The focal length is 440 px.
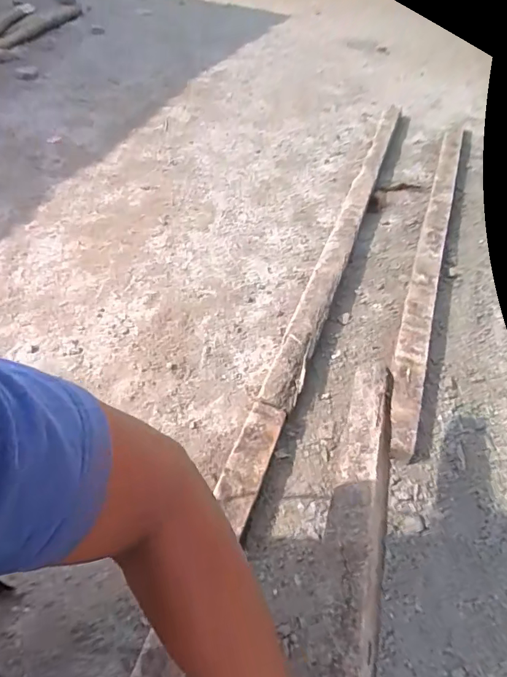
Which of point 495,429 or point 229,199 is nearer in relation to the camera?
point 495,429

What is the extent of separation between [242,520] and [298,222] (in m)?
0.796

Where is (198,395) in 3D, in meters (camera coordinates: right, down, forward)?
(-0.096, 0.101, 0.773)

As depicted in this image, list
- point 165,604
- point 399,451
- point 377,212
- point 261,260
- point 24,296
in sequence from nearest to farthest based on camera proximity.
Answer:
point 165,604, point 399,451, point 24,296, point 261,260, point 377,212

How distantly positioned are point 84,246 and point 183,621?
93.2cm

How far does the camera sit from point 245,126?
4.798ft

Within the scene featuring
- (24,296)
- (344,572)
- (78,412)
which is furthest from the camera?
(24,296)

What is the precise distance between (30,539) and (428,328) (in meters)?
0.806

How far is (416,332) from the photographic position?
845mm

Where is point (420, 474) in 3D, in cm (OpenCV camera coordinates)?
(26.0, 21.1, 68.5)

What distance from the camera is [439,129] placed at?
1.596 m

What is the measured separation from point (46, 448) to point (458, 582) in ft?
1.982

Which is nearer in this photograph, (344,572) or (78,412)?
(78,412)

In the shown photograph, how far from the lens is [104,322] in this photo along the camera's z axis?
0.882 m

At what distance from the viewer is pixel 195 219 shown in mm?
1140

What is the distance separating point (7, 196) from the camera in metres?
1.154

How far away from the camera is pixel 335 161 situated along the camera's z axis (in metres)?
1.399

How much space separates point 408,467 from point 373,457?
0.249 m

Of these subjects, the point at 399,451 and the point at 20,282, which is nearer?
the point at 399,451

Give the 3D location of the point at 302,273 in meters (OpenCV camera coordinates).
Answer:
(0.113, -0.148, 1.007)

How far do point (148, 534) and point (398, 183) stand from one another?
1.295 m

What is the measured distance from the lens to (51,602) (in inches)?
21.74

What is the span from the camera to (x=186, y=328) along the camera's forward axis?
2.894 ft
